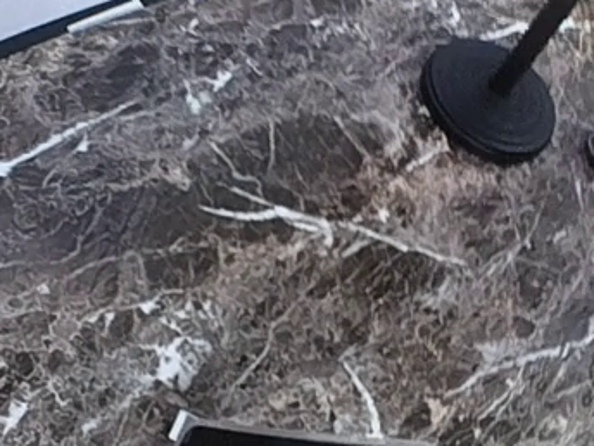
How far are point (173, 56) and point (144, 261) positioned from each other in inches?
6.01

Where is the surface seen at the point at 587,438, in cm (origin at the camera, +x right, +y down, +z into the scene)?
(19.0, 13.8, 33.6)

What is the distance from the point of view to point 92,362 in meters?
0.297

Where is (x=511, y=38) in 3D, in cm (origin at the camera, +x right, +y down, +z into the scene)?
(18.9, -16.1, 48.0)

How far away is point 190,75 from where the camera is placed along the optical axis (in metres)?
0.390

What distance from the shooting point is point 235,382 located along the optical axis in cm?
31.0

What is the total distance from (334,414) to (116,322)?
129mm

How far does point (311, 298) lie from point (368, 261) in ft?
0.145

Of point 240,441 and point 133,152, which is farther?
point 133,152

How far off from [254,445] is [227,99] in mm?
231

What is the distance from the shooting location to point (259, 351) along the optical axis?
32.0 centimetres

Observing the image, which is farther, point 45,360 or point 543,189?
point 543,189

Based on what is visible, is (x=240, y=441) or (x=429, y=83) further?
(x=429, y=83)

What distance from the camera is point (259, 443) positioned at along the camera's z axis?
0.240 metres

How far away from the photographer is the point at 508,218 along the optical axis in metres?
0.394

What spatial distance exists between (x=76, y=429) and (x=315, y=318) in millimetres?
145

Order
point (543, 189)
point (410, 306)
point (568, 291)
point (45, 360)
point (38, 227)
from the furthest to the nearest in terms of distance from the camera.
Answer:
point (543, 189) > point (568, 291) > point (410, 306) > point (38, 227) > point (45, 360)

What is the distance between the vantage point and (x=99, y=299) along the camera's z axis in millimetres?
313

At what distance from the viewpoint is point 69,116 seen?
0.358m

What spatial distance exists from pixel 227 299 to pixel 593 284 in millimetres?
258

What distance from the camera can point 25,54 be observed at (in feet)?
1.219

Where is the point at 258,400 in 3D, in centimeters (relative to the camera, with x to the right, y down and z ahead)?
(-2.1, 9.5, 30.8)

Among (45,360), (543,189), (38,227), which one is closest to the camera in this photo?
(45,360)
